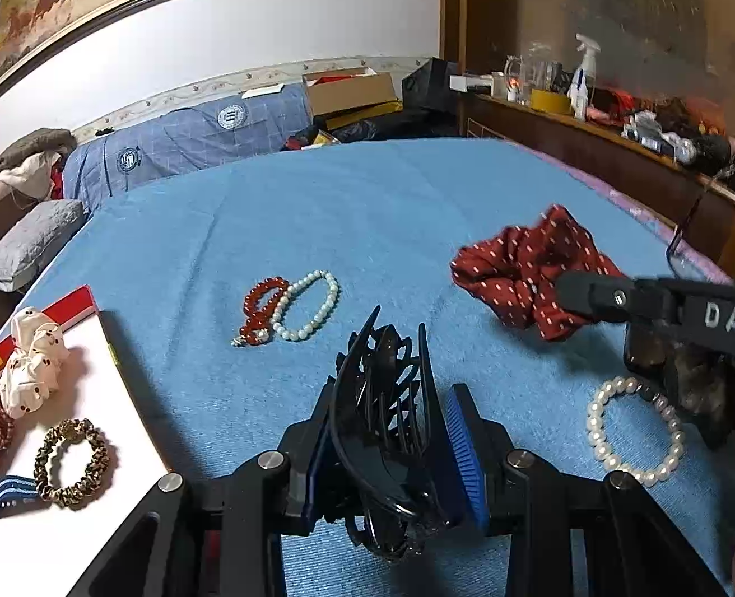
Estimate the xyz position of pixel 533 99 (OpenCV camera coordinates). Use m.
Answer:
(0.408, -0.511, 0.695)

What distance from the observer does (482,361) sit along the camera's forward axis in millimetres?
197

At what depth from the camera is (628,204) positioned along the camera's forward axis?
1.281 feet

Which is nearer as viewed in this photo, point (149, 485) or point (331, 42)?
point (149, 485)

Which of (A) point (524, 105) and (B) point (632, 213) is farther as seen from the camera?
(A) point (524, 105)

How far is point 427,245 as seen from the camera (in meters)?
0.307

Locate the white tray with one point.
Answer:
(91, 378)

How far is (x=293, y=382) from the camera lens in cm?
19.2

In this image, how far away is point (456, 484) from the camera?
0.281ft

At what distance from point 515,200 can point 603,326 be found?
0.762 ft

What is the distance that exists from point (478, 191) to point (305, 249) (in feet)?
0.809

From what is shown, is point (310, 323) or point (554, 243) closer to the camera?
point (554, 243)

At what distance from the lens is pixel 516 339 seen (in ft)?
0.688

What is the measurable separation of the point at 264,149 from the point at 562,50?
127.6 cm

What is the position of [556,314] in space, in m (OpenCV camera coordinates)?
(0.090, 0.007, 0.148)

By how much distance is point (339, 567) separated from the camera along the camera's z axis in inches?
4.35

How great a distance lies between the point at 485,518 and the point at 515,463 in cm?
1.7

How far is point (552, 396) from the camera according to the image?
171 mm
